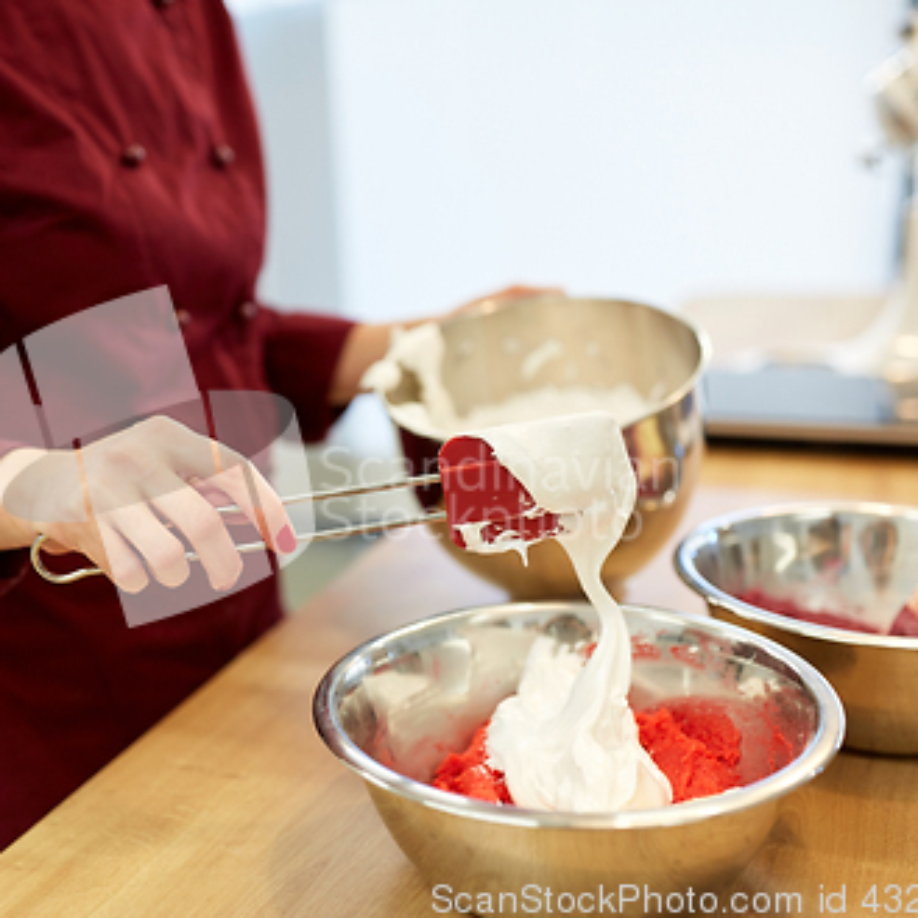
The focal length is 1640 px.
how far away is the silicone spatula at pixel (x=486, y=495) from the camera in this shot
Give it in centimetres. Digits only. 80.4
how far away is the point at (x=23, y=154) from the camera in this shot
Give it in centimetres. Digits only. 95.2
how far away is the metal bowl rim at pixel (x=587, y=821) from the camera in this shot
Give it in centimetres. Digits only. 68.0
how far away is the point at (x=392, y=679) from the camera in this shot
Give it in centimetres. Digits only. 83.8
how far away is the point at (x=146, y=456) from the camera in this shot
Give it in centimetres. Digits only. 75.1
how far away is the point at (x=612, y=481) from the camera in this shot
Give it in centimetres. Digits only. 81.5
